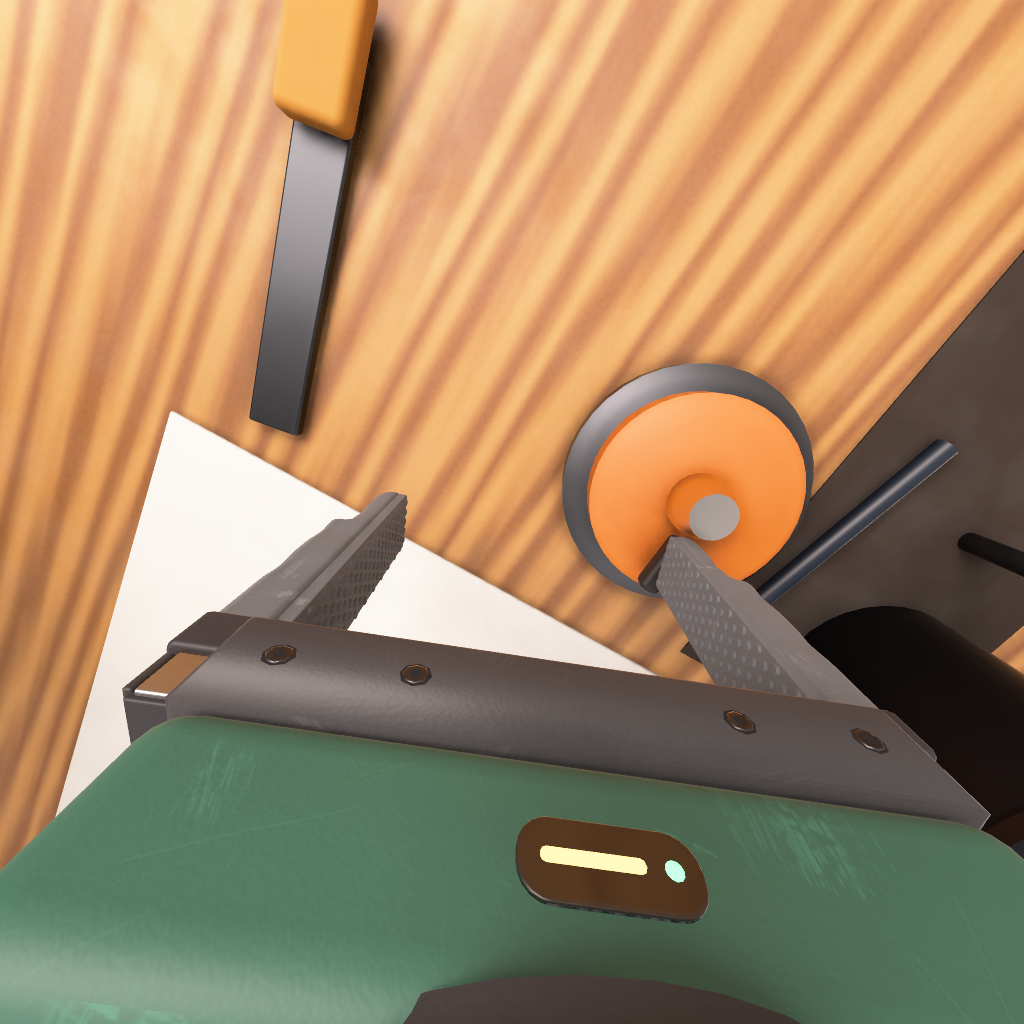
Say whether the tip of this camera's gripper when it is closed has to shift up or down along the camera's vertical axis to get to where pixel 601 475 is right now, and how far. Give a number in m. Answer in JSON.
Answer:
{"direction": "up", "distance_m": 0.029}

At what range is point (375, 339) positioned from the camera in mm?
212

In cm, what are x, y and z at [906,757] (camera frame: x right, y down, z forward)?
(6.0, 3.7, 6.5)

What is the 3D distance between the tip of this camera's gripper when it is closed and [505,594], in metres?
0.07

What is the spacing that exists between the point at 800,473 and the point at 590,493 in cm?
9.1

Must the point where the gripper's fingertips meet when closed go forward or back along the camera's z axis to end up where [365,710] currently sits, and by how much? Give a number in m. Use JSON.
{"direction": "back", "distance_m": 0.127}

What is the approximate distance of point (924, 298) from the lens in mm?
190

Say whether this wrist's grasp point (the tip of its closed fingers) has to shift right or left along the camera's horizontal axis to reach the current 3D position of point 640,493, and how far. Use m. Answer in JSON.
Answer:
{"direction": "right", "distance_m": 0.048}

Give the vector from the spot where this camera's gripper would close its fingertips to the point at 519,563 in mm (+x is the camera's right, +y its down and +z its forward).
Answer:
(-6, 17, 59)

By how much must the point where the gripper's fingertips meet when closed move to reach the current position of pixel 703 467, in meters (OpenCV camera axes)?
(0.074, -0.032, 0.005)

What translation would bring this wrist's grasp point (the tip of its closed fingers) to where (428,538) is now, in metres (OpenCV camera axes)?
(-0.057, 0.002, 0.058)

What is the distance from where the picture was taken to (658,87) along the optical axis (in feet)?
0.57

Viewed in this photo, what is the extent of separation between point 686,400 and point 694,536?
0.190ft

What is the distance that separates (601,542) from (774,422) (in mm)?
90

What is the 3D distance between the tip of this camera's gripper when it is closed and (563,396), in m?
0.08

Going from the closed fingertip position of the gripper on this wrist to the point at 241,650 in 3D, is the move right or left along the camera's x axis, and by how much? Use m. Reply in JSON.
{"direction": "left", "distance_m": 0.050}

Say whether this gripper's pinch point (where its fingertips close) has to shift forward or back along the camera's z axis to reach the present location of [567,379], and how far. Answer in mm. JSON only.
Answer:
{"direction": "forward", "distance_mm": 26}

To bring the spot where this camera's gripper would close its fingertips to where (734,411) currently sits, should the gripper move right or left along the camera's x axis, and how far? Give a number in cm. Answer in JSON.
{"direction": "right", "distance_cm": 8.4}

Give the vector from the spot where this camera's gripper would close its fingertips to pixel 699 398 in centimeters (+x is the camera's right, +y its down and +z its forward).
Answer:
(7.0, -6.1, -0.2)

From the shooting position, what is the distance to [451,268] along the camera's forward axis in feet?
0.66
